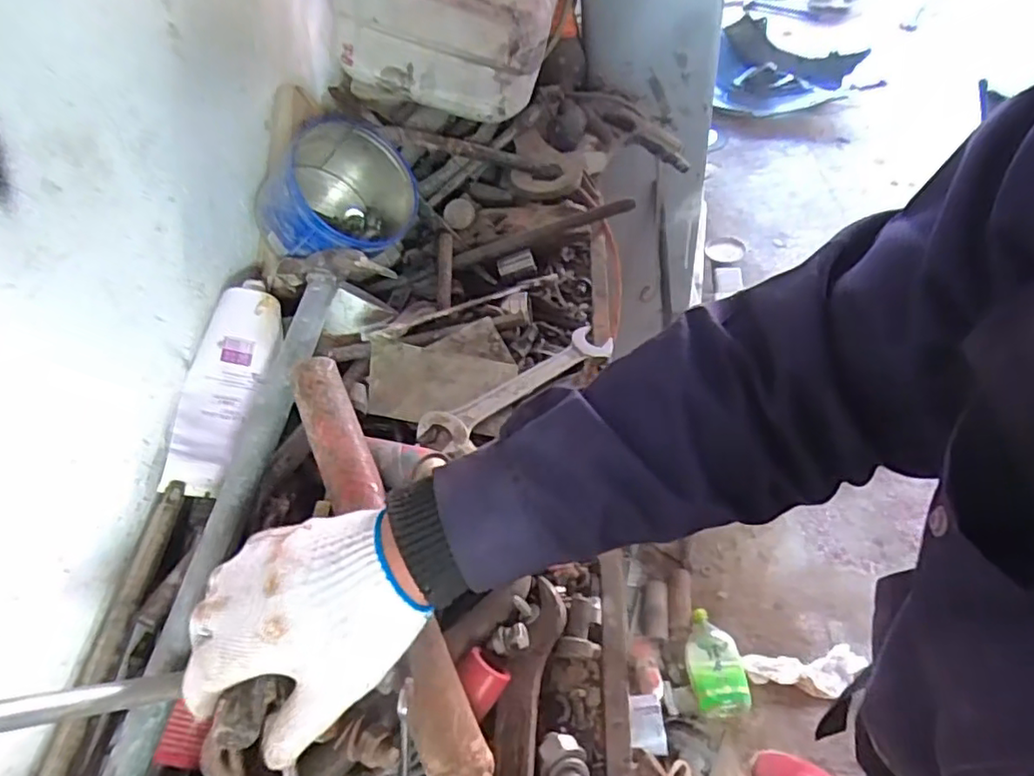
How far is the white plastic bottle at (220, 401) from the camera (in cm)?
54.1
